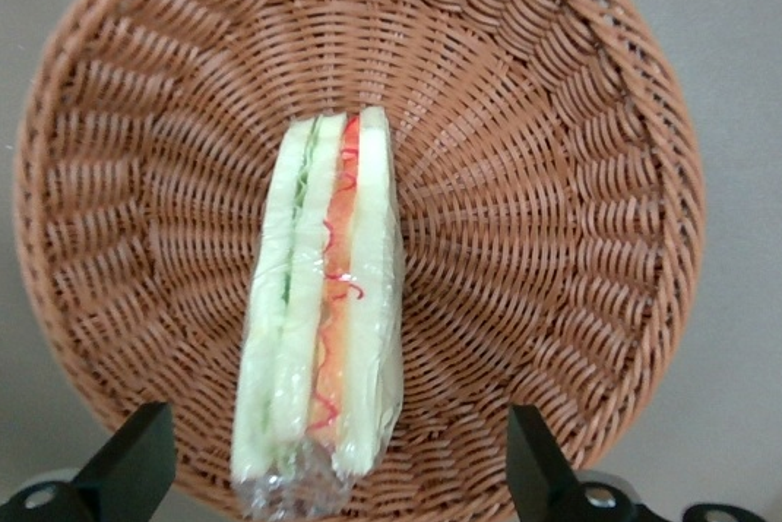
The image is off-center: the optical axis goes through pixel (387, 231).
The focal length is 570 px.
How far and in which direction is the sandwich from the gripper's fingertips? Give it as x, y, z in centimeters using camera axes x right, y down, z forward. -0.9, -2.3, 3.8
